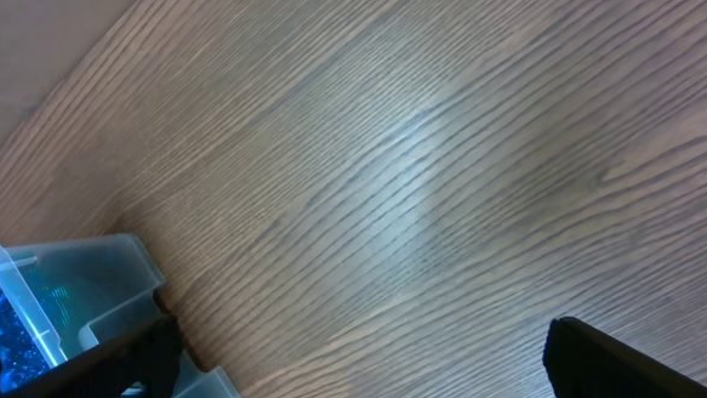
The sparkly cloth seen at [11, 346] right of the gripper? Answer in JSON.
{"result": false}

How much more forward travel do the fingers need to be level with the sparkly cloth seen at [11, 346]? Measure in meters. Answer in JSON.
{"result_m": 0.152}

